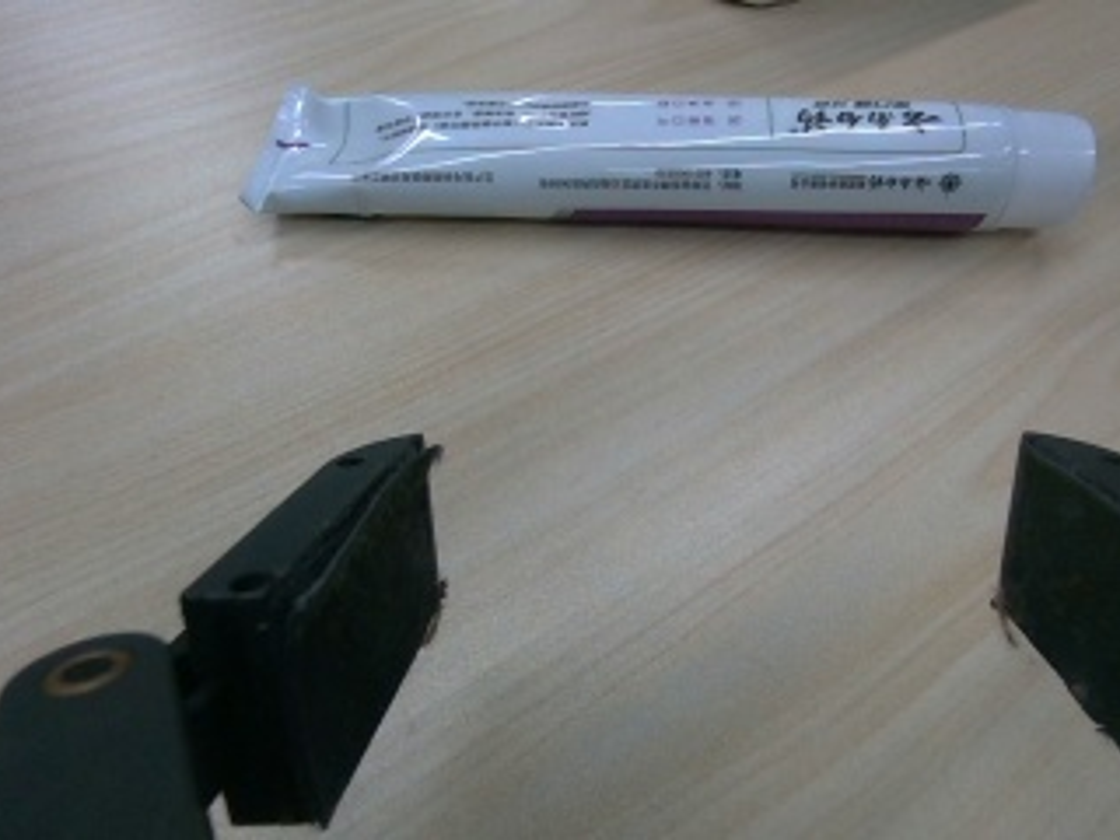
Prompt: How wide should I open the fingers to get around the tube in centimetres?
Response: Approximately 3.1 centimeters

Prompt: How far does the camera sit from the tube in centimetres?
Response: Approximately 17.4 centimeters

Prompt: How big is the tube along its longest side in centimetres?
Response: Approximately 20.0 centimeters

